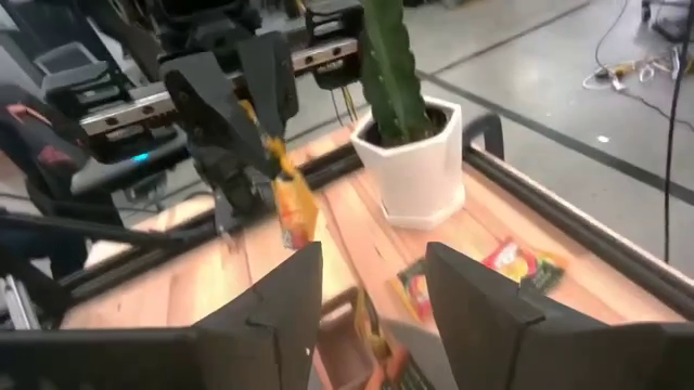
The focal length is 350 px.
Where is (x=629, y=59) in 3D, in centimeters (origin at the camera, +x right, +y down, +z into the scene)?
(177.8, -86.2, 216.7)

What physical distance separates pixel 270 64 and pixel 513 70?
2785 millimetres

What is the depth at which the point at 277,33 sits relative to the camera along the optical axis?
0.195 metres

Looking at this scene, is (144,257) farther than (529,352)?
Yes

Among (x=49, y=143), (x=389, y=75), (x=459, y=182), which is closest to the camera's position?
(x=389, y=75)

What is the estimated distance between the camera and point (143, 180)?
900mm

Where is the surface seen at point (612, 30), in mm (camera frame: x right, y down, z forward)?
(1933, -1201, 2508)

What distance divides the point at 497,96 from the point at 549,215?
7.063 ft

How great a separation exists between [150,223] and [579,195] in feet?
5.278

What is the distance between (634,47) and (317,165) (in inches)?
104.50

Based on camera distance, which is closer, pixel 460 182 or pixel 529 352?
pixel 529 352

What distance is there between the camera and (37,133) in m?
1.594

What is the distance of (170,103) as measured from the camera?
0.664ft

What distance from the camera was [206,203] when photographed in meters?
0.726

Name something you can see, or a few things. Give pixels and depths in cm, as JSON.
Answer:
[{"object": "white pot", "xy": [418, 163], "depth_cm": 42.1}, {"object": "orange sachet", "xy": [293, 206], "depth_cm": 15.3}, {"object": "tall green cactus", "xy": [387, 60], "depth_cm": 38.3}]

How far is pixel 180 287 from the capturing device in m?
0.562

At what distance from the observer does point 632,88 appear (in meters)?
1.943

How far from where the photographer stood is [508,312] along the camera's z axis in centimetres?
6.5
